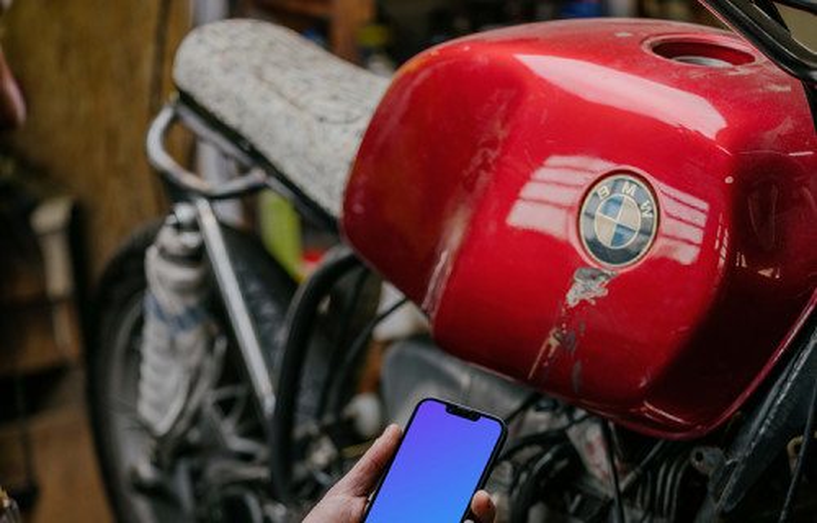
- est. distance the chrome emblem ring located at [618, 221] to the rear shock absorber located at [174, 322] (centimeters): 81.7
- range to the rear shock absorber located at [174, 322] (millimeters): 1876
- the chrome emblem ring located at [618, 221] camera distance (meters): 1.208
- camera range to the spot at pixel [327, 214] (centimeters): 160.4
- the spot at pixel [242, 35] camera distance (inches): 70.7
